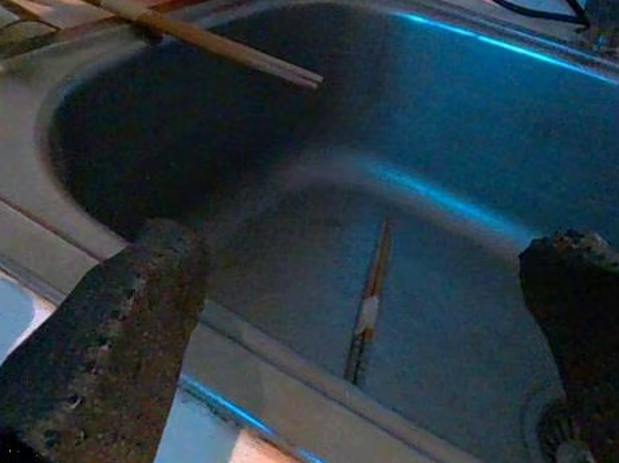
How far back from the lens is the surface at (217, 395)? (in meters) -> 0.140 m
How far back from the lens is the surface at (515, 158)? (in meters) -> 0.437 m
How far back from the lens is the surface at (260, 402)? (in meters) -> 0.140 m
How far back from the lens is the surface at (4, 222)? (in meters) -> 0.177 m
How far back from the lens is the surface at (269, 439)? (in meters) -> 0.133 m
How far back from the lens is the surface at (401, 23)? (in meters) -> 0.426 m
